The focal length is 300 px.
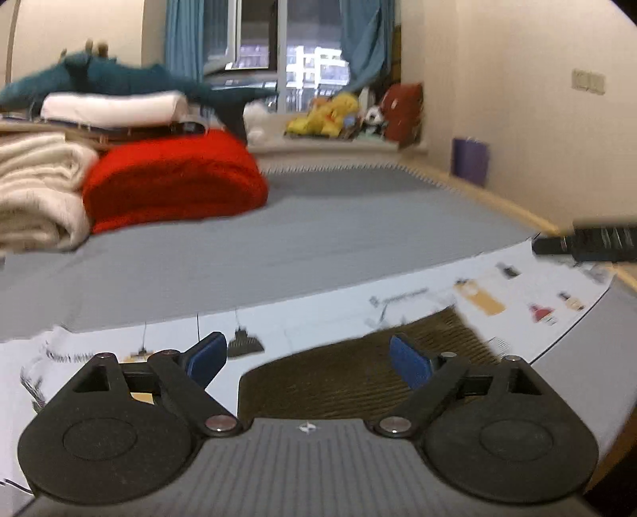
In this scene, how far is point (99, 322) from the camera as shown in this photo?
0.395m

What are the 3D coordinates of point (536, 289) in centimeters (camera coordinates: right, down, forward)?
(44.4, 5.1, 45.3)

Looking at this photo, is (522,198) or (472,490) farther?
(522,198)

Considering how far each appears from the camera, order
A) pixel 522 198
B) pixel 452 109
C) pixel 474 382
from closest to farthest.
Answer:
pixel 474 382 < pixel 522 198 < pixel 452 109

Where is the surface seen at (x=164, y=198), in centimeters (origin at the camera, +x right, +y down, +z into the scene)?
(-40.1, -18.1, 73.5)

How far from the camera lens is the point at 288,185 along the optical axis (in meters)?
1.079

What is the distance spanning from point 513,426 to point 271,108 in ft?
7.241

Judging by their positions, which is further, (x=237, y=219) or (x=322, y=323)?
(x=237, y=219)

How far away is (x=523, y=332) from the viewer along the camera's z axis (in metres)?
0.358

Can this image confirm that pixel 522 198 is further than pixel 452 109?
No

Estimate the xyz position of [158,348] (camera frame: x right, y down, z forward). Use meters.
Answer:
(-0.208, 0.118, 0.357)

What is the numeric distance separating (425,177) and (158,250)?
113.1 cm

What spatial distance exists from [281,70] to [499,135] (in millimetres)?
1503

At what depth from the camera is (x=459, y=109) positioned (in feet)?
4.167

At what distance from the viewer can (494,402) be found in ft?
0.198

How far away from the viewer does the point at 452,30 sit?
3.551ft

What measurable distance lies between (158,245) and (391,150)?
1.199 meters

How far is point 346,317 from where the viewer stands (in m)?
0.421

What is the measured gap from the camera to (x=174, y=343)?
0.367 meters

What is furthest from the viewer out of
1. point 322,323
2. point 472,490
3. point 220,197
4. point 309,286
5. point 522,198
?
point 522,198

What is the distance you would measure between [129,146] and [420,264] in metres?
0.836

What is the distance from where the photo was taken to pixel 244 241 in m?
0.650

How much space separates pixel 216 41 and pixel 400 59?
1.154 m
